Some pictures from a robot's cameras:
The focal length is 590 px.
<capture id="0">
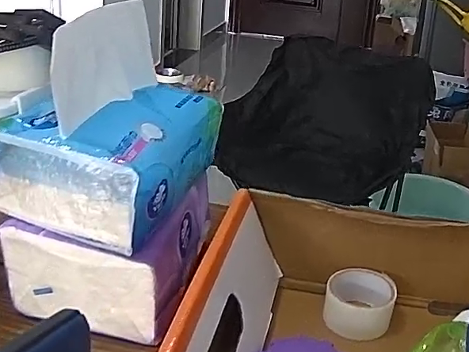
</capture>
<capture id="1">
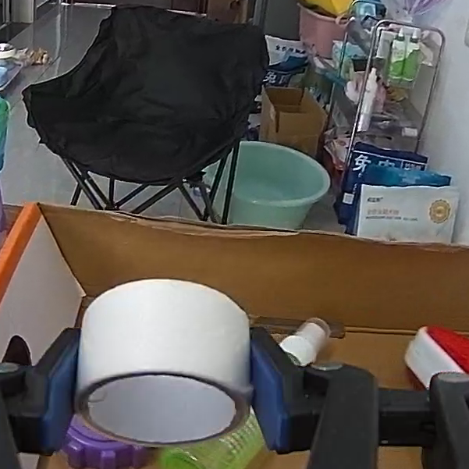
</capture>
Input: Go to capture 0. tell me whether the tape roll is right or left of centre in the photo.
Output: Right
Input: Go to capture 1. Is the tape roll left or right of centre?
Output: Left
